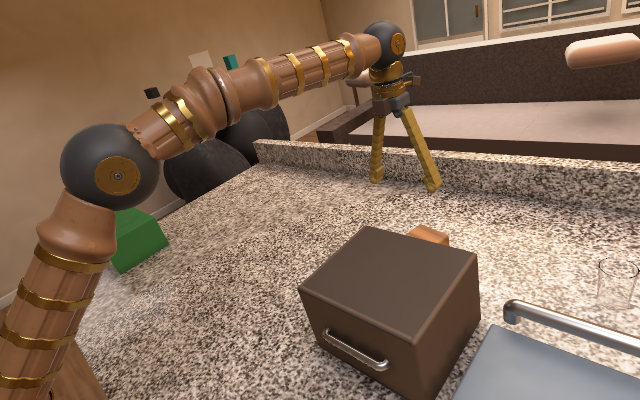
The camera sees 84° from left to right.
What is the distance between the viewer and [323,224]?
1253mm

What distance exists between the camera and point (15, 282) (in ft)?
10.57

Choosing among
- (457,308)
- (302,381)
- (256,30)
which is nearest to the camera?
(457,308)

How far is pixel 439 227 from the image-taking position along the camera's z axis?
1.07 m

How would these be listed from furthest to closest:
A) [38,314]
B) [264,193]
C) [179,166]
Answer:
1. [179,166]
2. [264,193]
3. [38,314]

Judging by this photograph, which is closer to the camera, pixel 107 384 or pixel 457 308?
pixel 457 308

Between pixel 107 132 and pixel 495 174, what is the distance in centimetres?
104.6

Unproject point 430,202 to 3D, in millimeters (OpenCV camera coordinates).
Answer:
(374, 8, 1202)

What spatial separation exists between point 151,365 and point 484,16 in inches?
179.16

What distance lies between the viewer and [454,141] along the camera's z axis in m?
2.63

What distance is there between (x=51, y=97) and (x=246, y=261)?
3.18m

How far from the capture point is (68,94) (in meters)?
3.29

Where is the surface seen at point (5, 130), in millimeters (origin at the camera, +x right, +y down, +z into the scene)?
(-2668, -590, 3014)

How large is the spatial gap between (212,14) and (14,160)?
2.53 meters

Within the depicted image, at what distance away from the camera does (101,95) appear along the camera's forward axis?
11.398 ft

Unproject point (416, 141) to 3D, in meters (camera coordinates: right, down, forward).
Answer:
(0.211, -0.128, 0.778)

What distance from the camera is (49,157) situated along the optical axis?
3257 millimetres

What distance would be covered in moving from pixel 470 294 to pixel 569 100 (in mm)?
2707

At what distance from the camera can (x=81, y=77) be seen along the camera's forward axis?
3.34 m

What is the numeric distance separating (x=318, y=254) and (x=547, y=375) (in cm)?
65.9

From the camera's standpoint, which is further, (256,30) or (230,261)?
(256,30)

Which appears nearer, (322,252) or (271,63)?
(271,63)

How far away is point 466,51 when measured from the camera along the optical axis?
9.763ft
